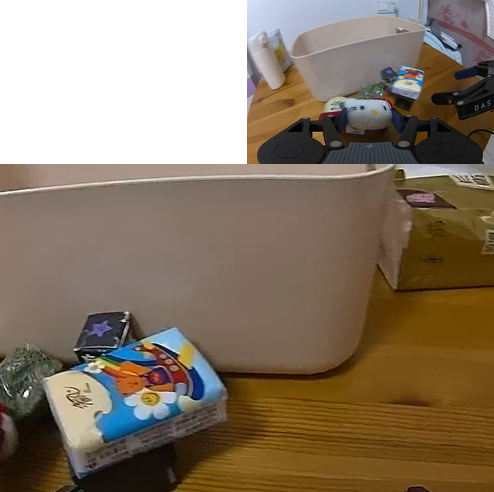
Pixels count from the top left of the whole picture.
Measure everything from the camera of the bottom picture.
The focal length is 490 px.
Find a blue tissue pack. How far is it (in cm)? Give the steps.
Pixel: (134, 399)
Opposite edges: (59, 429), (214, 368)
Apparent span = sqrt((214 - 59)^2 + (429 - 368)^2) = 167 px
Actual span ≈ 6.5 cm
Distance from the camera = focal length * actual span / apparent span = 490 * 6.5 / 167 = 19.1 cm
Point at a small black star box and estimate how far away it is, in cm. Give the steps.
Pixel: (103, 335)
Opposite edges: (75, 343), (132, 320)
Apparent span = sqrt((132 - 75)^2 + (343 - 320)^2) = 61 px
Actual span ≈ 2.9 cm
Distance from the camera = focal length * actual span / apparent span = 490 * 2.9 / 61 = 23.3 cm
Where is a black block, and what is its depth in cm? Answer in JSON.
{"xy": [134, 484], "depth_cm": 19.9}
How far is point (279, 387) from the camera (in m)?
0.26
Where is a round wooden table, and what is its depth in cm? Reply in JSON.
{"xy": [385, 441], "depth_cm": 23.1}
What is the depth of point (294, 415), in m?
0.24
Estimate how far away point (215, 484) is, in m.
0.22
